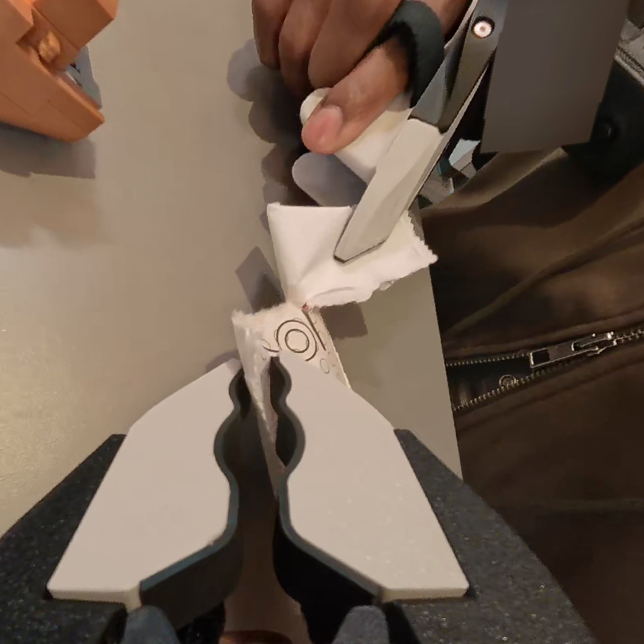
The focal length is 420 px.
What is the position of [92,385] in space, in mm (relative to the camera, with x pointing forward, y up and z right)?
(126, -21, -76)

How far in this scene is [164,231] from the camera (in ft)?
0.564

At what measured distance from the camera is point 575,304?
0.767 ft

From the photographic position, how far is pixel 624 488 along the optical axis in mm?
189

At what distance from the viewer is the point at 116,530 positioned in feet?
0.205

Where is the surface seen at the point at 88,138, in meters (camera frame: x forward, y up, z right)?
(0.168, 0.070, -0.094)

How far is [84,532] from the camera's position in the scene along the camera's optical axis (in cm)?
6.1

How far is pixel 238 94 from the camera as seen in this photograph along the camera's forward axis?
241mm

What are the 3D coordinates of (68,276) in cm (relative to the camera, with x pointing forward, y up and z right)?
(13.8, 1.5, -8.8)

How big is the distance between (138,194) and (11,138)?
1.77 inches

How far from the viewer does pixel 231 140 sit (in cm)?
22.2

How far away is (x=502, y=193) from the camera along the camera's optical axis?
0.293 m

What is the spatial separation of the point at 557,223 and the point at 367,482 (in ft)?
0.741

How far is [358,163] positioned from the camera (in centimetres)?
18.6
